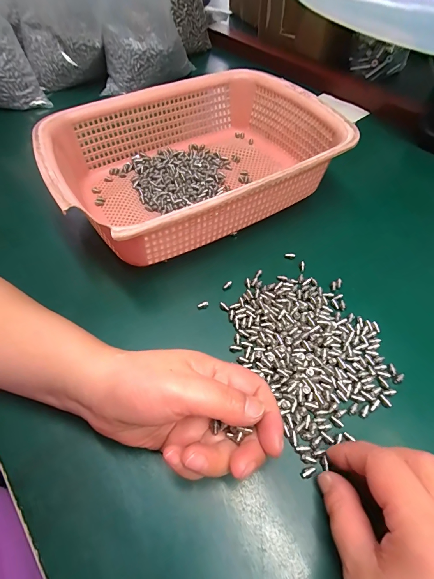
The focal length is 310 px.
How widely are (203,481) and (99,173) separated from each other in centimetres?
34.7

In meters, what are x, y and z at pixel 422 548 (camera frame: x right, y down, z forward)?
(0.088, 0.111, 0.134)

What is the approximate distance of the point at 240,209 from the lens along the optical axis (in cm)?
29.4

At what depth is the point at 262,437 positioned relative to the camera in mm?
181

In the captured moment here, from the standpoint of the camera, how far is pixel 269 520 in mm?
196

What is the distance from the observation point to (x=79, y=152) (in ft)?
1.191

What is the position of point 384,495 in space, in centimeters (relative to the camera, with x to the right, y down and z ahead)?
(8.3, 10.2, 15.4)

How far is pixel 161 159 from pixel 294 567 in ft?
1.348

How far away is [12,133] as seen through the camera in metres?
0.542

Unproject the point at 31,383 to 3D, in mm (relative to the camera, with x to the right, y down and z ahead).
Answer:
(-119, 60, 201)

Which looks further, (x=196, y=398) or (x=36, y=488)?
(x=36, y=488)

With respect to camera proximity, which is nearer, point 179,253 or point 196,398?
point 196,398

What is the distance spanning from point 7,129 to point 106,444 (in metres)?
0.573

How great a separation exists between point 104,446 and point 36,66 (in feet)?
1.959

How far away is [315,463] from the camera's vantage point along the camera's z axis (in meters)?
0.211

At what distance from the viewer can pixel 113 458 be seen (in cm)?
21.3

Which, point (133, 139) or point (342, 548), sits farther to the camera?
point (133, 139)

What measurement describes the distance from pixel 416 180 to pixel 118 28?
0.516 m

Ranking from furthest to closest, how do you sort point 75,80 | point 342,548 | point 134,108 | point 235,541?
point 75,80, point 134,108, point 235,541, point 342,548

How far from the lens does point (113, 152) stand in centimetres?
38.7

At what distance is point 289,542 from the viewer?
0.190 meters

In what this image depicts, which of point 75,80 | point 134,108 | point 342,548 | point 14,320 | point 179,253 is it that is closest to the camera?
point 342,548

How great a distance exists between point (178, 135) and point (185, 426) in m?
0.366
